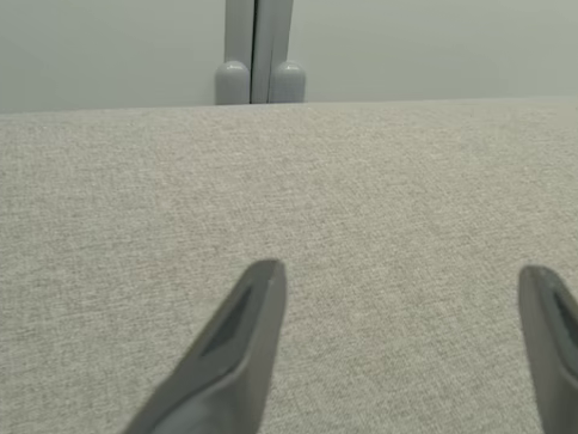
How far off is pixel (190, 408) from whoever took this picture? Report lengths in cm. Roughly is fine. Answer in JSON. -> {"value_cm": 8}
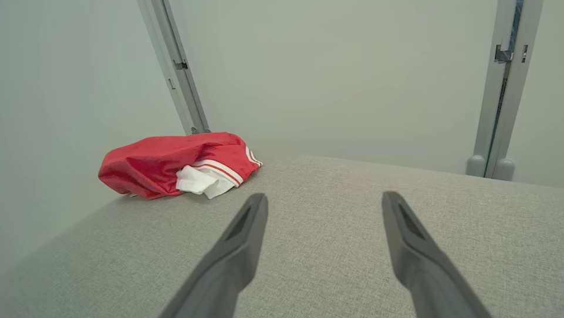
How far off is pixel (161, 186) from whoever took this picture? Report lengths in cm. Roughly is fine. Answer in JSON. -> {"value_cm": 50}
